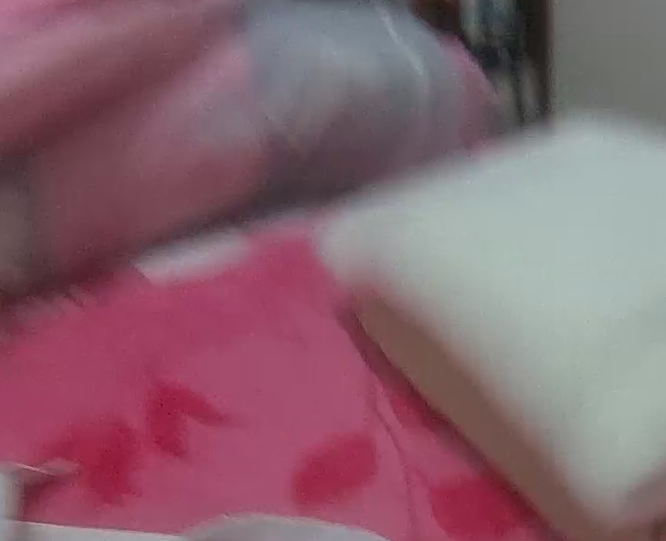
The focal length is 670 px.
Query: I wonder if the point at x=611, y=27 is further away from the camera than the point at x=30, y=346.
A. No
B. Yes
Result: B. Yes
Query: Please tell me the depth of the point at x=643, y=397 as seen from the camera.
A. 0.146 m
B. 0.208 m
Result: B. 0.208 m
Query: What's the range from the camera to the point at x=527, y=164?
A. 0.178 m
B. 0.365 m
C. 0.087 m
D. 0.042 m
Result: B. 0.365 m
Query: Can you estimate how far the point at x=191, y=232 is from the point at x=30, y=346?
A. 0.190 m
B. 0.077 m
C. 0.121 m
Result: A. 0.190 m
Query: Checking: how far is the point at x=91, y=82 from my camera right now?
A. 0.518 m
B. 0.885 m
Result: A. 0.518 m
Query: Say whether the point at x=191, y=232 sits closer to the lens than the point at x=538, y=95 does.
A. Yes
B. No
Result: A. Yes
